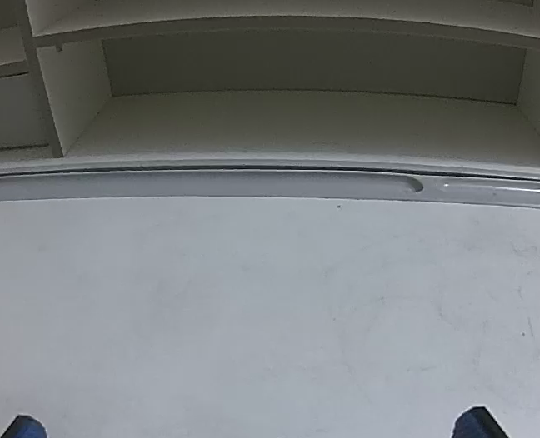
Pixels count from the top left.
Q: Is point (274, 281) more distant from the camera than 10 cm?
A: Yes
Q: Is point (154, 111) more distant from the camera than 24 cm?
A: Yes
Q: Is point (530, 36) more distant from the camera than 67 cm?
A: No
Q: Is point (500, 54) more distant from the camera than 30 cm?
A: Yes
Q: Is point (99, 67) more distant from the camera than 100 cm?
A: No
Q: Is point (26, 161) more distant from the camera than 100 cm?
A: No
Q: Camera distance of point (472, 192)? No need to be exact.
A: ~40 cm
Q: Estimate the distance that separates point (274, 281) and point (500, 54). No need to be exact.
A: ~39 cm
